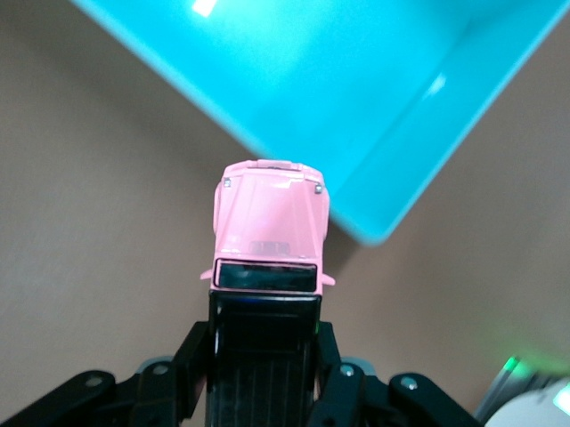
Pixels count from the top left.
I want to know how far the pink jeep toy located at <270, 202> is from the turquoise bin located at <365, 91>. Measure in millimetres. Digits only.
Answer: 196
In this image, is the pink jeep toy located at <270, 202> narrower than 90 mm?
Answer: Yes.
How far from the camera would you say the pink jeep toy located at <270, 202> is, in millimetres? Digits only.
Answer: 146
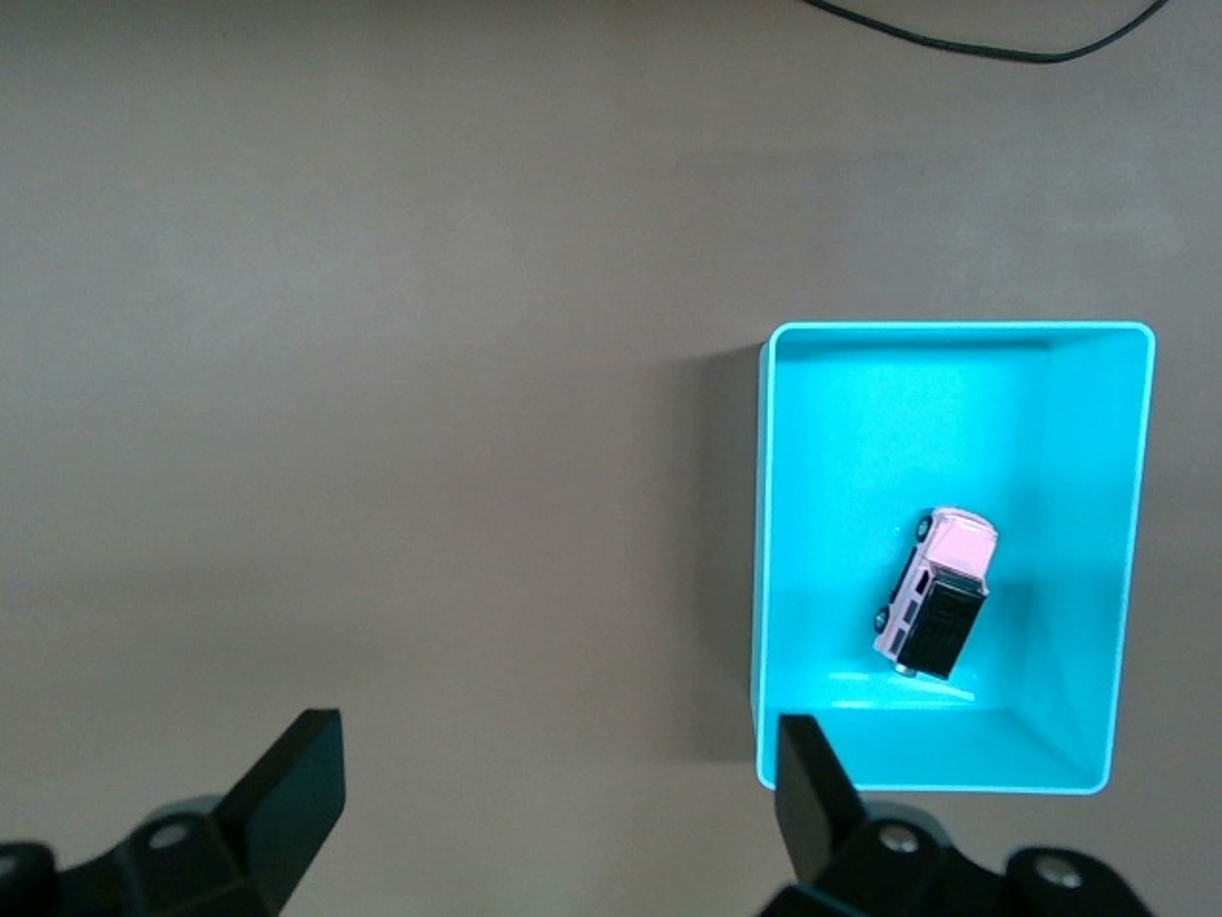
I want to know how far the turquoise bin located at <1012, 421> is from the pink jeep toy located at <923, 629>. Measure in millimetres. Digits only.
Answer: 172
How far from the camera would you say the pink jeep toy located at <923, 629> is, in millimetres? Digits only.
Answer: 534
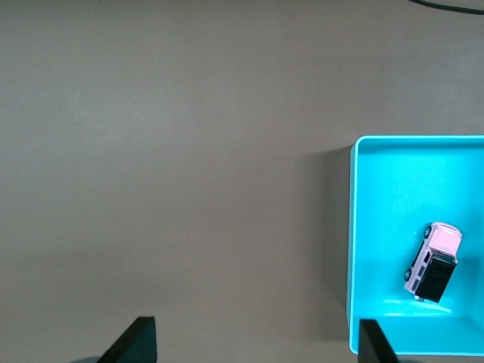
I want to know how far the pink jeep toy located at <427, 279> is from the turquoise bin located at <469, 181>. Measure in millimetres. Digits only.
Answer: 172
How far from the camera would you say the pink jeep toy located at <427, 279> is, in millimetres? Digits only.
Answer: 534
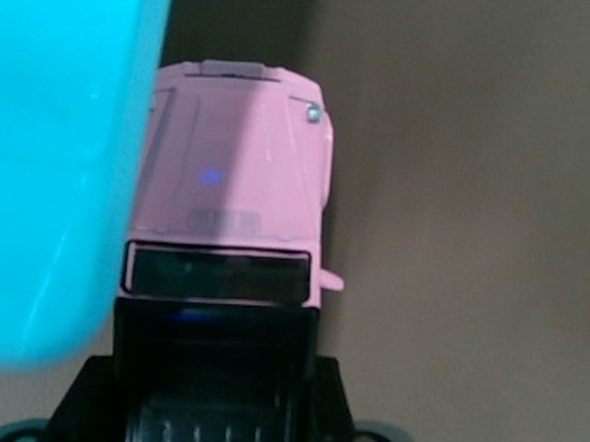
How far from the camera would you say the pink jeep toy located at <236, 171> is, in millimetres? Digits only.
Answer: 138
